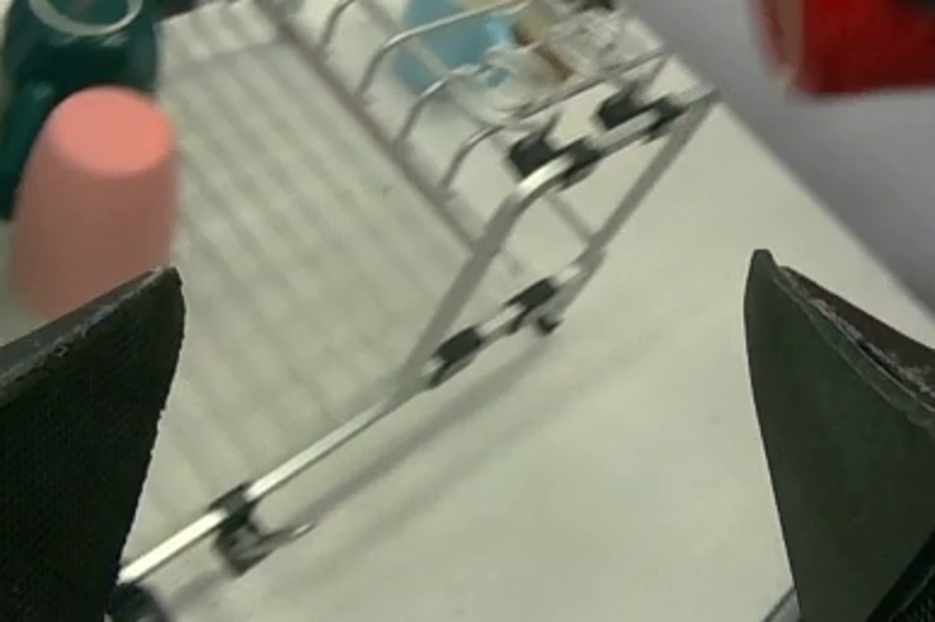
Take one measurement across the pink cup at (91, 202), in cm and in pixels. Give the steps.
Real span ≈ 7.4 cm
Edges: (18, 202), (175, 202)
Apparent span = 175 - 18 = 157 px
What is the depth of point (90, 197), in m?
0.407
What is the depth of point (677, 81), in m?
0.905
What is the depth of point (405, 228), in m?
0.645
